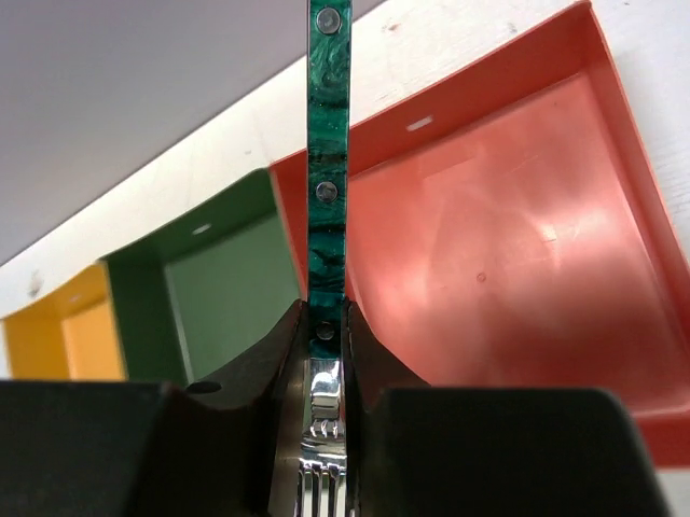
viewer distance to the point at (479, 319) - 0.26m.
nearest to cam (the point at (5, 279)|the point at (438, 235)) - The point at (438, 235).
the point at (529, 195) or the point at (403, 392) in front - The point at (403, 392).
the point at (628, 275) z-depth - 0.22m.
d(the point at (479, 319), the point at (438, 235)) - 0.06m.
the point at (459, 42) depth estimate - 0.27m.
distance from the point at (459, 42) to the point at (5, 279) - 0.61m.
